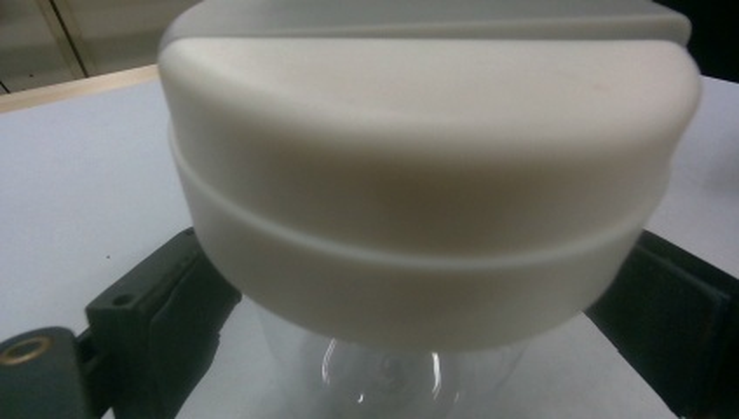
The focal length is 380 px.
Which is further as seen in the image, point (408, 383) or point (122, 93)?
point (122, 93)

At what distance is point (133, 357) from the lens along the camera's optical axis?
0.06 m

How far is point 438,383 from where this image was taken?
13.3 centimetres

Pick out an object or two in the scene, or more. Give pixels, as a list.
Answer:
- white lid (427, 184)

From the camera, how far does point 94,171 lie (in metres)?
0.22

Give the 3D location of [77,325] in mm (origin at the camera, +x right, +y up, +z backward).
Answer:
(-114, -45, -146)

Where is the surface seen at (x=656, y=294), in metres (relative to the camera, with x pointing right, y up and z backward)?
(0.052, -0.015, -0.068)

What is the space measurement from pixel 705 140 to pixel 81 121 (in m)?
0.44

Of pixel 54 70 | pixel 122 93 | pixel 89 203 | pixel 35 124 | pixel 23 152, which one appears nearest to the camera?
pixel 89 203

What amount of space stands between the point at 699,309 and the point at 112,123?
0.32m

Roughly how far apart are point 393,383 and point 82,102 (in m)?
0.31

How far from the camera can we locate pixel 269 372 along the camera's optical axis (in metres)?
0.13

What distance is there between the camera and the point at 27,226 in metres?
0.19

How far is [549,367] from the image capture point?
0.14 meters

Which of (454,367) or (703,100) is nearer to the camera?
(454,367)

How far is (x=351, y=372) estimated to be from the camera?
0.442 ft

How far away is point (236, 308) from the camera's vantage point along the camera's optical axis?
15.4 centimetres

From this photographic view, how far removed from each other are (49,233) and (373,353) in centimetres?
16.8
